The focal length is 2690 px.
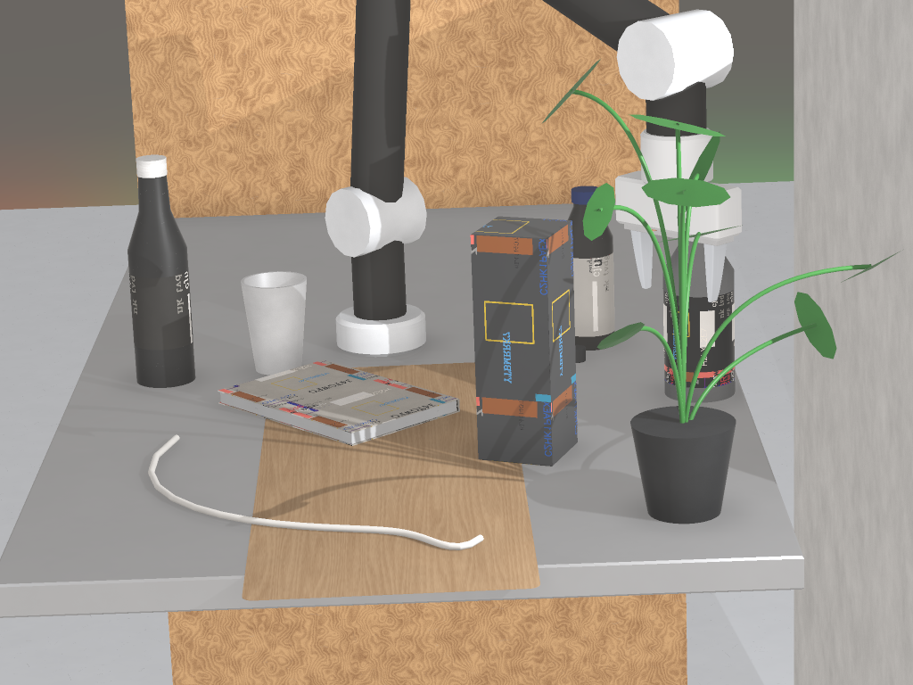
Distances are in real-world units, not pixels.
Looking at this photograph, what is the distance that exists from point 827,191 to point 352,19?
64.9 cm

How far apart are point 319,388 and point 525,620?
1015mm

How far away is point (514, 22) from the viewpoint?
3.362 meters

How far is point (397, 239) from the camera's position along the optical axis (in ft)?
9.151

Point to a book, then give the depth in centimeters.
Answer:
[339,401], 260.8 centimeters

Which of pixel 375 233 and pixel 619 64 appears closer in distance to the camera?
pixel 619 64

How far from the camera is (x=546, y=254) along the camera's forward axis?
7.828 ft

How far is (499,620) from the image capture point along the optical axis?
141.21 inches

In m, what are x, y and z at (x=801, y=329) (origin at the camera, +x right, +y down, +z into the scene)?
(0.305, -0.011, 2.370)

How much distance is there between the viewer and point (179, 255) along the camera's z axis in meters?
2.694

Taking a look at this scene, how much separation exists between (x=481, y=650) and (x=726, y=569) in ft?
4.669

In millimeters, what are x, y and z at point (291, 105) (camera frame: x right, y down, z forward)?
(-208, -298, 3390)

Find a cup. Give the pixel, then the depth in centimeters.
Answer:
[275,318], 272.4 centimeters

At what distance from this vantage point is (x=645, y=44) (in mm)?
2408

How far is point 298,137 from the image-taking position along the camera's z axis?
340.1 centimetres

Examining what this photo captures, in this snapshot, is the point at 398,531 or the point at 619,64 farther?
the point at 619,64

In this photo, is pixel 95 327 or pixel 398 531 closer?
pixel 398 531

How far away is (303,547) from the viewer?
2265 mm

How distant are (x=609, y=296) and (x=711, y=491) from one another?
1.767 feet
